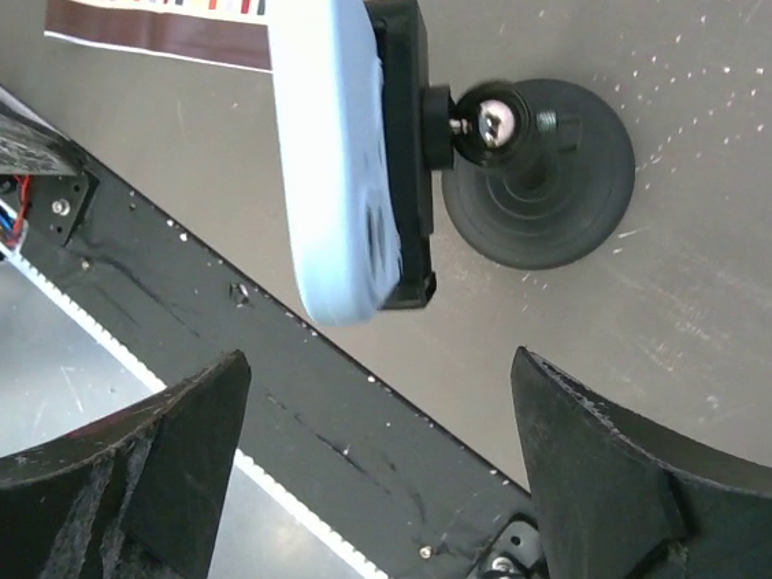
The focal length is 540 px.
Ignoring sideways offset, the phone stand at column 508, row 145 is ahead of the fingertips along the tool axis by 6cm.
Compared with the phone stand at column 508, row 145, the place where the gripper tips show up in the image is lower.
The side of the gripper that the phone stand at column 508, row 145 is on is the right.
